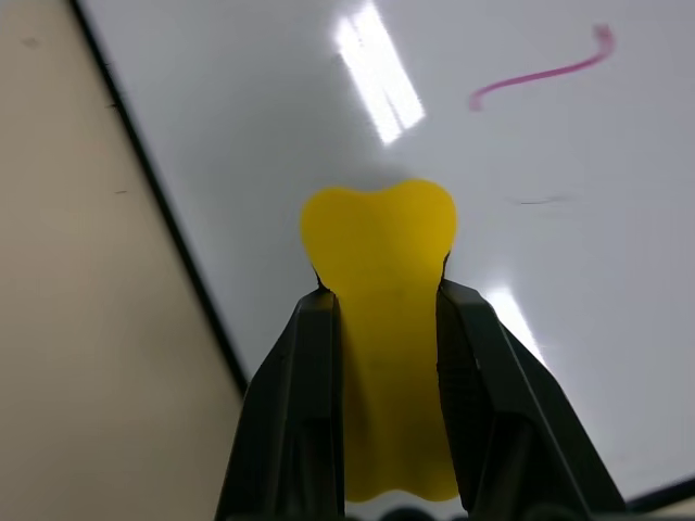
Next, the distance between the point at (413, 310) and the point at (472, 386). Use inches. No need to be exact. Don't use digits.
Answer: one inch
Distance of the point at (258, 289) from the lens, in inches? No need to be exact. Don't use digits.
Answer: four inches
I want to know how far the yellow eraser at (379, 244) is from the camera. Use inches. No need to be exact. Don't use digits.
Answer: four inches
Range to the point at (229, 293), in inches? No need to be exact. Don't use digits.
Answer: four inches
